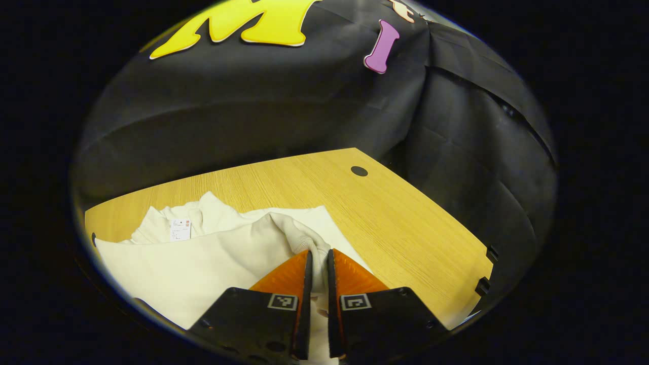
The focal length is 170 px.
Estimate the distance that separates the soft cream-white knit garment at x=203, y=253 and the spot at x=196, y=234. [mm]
around 43 mm

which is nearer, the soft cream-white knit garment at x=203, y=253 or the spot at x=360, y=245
the soft cream-white knit garment at x=203, y=253

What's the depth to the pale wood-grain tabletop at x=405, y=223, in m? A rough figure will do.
around 0.32 m

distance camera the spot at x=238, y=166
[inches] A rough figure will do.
around 15 in

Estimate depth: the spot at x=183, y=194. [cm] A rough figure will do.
around 25 cm

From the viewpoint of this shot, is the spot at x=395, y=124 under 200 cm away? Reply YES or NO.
YES

